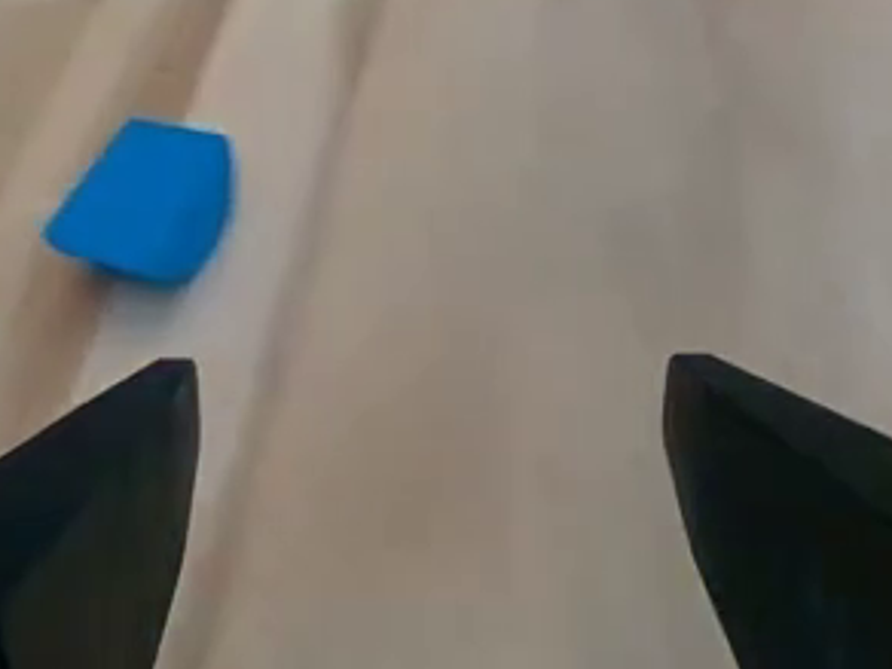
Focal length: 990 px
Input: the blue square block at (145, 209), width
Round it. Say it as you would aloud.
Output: three centimetres
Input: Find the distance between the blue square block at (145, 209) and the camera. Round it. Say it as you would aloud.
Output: twenty-two centimetres
